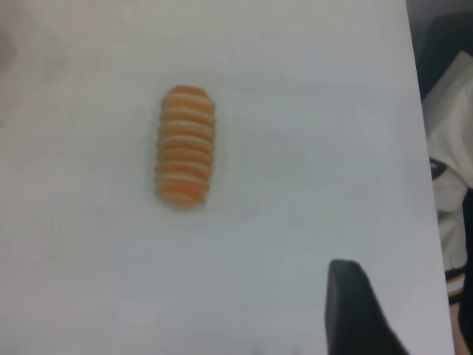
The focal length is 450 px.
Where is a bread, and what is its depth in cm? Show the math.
Position in the image: (185, 144)
Edges: (157, 145), (213, 149)
Apparent size = sqrt((213 - 157)^2 + (149 - 145)^2) = 56 px
Real size: about 6.0 cm
Depth = focal length * real size / apparent size = 450 * 6.0 / 56 = 48.2 cm
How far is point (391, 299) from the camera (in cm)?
48.8
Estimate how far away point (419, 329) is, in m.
0.481
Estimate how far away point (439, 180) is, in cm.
64.5
